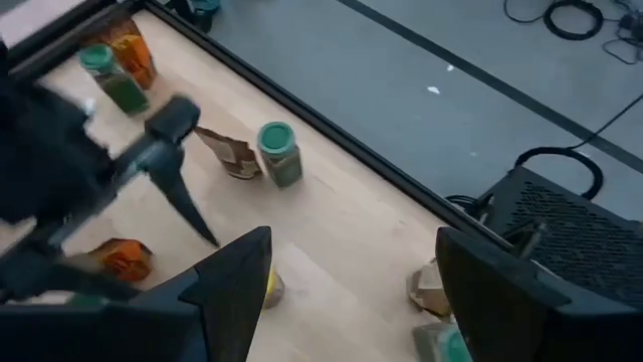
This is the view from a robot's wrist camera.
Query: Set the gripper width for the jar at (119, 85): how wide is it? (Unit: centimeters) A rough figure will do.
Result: About 4 cm.
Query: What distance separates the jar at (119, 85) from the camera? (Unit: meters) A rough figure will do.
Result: About 0.47 m.
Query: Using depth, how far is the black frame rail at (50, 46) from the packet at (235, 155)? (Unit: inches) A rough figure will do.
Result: About 18 in.
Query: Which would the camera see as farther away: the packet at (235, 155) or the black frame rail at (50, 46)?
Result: The black frame rail.
